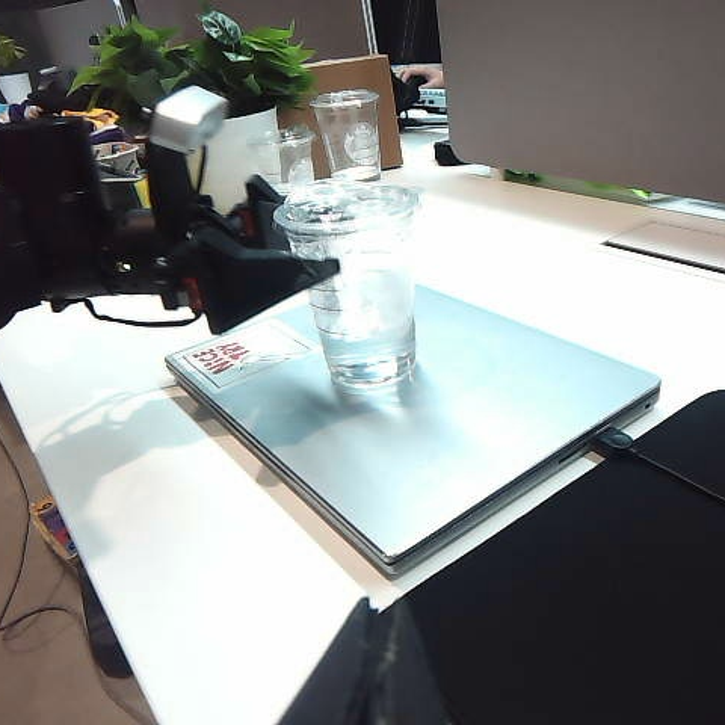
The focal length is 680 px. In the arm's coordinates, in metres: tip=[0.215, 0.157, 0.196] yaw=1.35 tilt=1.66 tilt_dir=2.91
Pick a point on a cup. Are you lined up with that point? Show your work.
Cup: pixel (357, 225)
Where the gripper would land if lowered straight down: below the picture
Error right in the picture ≈ -0.054 m
Error up in the picture ≈ 0.333 m
Picture right, in the arm's axes = (cos(yaw), sin(yaw)) = (cos(1.35), sin(1.35)) = (0.219, 0.976)
Picture up, in the arm's axes = (-sin(yaw), cos(yaw)) = (-0.976, 0.219)
Move = error right × picture right + error up × picture up = -0.054 × (0.219, 0.976) + 0.333 × (-0.976, 0.219) = (-0.337, 0.020) m
New position = tip + move = (0.215, 0.157) + (-0.337, 0.020) = (-0.122, 0.177) m
Length of the move = √((-0.337)² + 0.020²) = 0.338 m
Lined up (within 0.02 m)? 0.338 ≥ 0.02, so no
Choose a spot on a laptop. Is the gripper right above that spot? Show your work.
Laptop: pixel (404, 467)
Where the gripper would land if lowered straight down: below the picture
Error right in the picture ≈ -0.031 m
Error up in the picture ≈ 0.254 m
Picture right, in the arm's axes = (cos(yaw), sin(yaw)) = (cos(1.35), sin(1.35)) = (0.219, 0.976)
Picture up, in the arm's axes = (-sin(yaw), cos(yaw)) = (-0.976, 0.219)
Move = error right × picture right + error up × picture up = -0.031 × (0.219, 0.976) + 0.254 × (-0.976, 0.219) = (-0.255, 0.025) m
New position = tip + move = (0.215, 0.157) + (-0.255, 0.025) = (-0.040, 0.182) m
Length of the move = √((-0.255)² + 0.025²) = 0.256 m
Lined up (within 0.02 m)? 0.256 ≥ 0.02, so no
